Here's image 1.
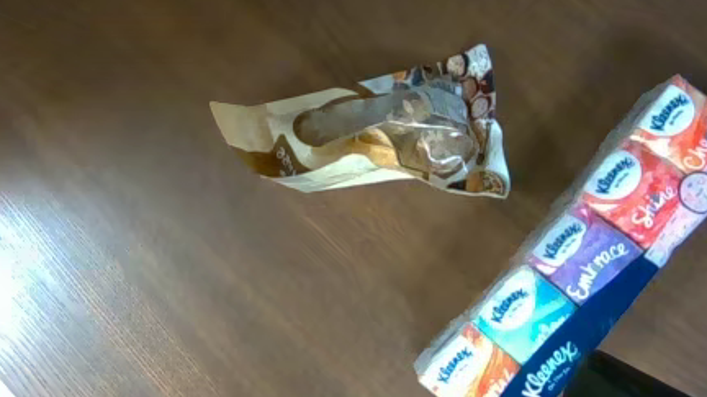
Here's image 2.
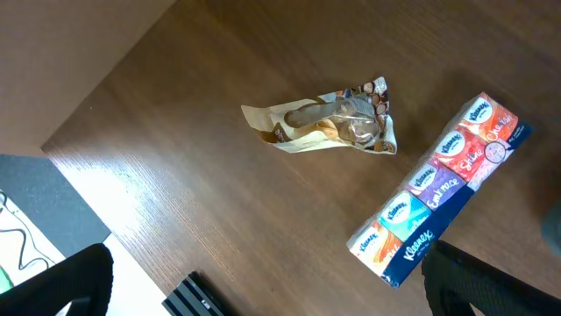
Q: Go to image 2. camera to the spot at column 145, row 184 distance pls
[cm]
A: 47.1 cm
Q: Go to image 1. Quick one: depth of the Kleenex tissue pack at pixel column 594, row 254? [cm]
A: 35.9 cm
